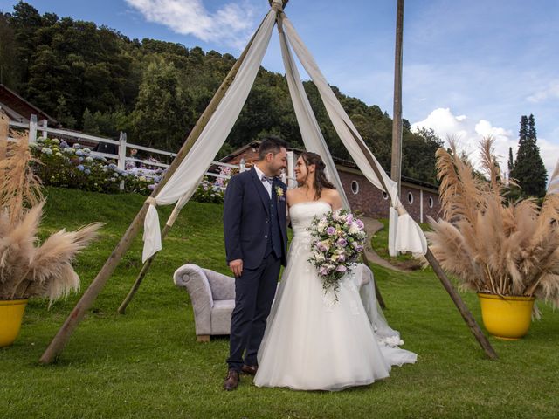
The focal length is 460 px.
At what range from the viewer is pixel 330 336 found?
12.8 feet

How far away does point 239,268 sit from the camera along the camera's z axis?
3980mm

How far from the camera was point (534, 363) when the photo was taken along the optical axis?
4922 mm

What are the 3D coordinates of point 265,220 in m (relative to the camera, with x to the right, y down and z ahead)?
(-0.13, 0.10, 4.16)

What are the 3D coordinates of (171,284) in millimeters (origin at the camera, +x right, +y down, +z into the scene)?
(-2090, 1447, 8961)

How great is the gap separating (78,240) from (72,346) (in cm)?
116

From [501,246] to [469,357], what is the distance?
172 cm

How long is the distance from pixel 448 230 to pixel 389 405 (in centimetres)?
369

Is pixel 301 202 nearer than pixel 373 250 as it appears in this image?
Yes

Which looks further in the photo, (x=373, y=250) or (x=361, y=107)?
(x=361, y=107)

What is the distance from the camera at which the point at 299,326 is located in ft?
13.2

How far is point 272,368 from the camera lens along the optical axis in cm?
393

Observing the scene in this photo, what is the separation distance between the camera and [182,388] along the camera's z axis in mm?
3691

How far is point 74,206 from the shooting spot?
10734mm

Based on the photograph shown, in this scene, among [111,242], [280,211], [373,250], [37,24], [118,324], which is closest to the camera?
[280,211]

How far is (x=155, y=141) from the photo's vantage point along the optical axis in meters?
35.4

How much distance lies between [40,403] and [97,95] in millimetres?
39727

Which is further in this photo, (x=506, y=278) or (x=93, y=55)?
(x=93, y=55)

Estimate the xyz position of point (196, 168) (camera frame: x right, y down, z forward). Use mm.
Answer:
(-886, -441, 4910)

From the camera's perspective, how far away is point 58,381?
3697 mm

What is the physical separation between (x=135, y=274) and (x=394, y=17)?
10417 mm

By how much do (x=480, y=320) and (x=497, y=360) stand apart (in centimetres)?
315

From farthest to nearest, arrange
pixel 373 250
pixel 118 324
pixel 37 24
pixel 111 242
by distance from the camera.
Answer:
1. pixel 37 24
2. pixel 373 250
3. pixel 111 242
4. pixel 118 324
